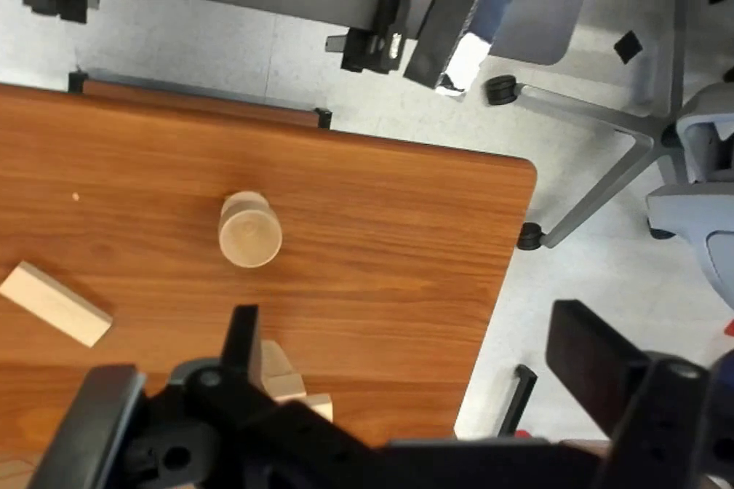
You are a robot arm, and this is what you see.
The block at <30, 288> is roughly 3.4 centimeters across.
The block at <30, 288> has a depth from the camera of 44.0 centimeters.
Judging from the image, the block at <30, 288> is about 8.8 centimeters long.
